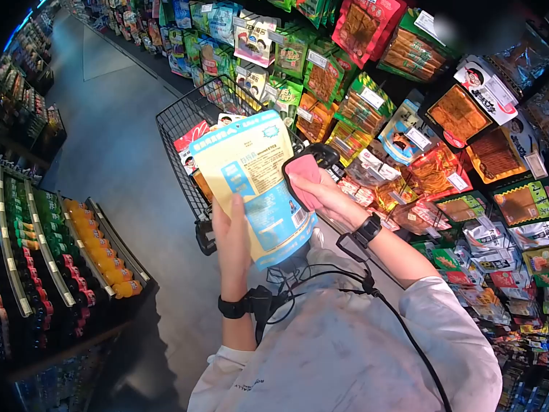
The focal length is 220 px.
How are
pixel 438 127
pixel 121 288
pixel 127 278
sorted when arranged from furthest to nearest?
pixel 127 278 > pixel 121 288 > pixel 438 127

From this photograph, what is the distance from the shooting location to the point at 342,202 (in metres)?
0.405

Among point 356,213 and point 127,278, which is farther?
point 127,278

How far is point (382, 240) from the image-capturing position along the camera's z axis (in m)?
0.385

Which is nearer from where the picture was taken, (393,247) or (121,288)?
(393,247)

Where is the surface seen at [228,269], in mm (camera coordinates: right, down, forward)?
(-72, 97, 330)

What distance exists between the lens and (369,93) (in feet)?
1.757

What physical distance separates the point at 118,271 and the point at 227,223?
1347mm

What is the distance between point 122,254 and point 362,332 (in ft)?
5.377

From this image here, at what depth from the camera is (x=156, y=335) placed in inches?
54.31

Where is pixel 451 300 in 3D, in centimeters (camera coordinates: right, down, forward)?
(27.7, 15.2, 24.7)

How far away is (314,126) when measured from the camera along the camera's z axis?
39.86 inches

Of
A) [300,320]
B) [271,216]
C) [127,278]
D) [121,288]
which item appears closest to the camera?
[271,216]

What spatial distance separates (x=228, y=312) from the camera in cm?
34.8

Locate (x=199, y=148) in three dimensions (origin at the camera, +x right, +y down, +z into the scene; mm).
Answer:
(-120, -89, 328)

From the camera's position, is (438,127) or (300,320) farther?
(438,127)

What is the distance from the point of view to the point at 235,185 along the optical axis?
0.353 metres

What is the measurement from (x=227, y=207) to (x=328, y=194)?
18.6 cm

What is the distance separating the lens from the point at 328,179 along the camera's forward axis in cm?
42.6

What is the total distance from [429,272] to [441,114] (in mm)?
427

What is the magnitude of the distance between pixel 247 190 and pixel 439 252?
46.76 inches

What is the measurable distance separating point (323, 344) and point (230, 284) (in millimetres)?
176

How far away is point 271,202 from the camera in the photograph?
37.6 centimetres
